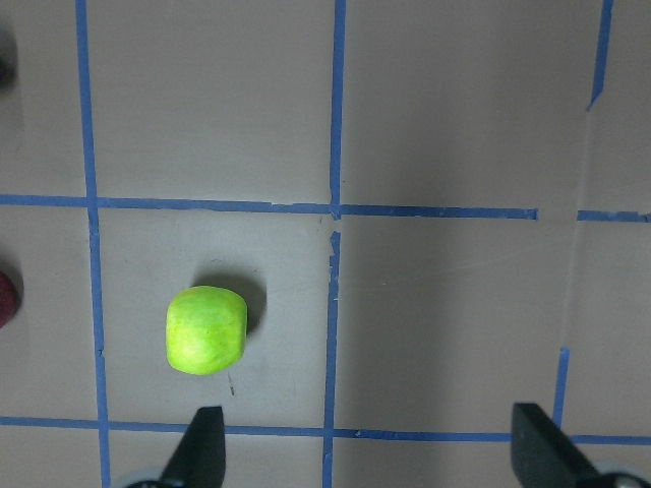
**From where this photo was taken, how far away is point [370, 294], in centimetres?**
48 centimetres.

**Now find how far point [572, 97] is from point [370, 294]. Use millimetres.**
267 millimetres.

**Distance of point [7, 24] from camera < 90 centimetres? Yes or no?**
Yes.

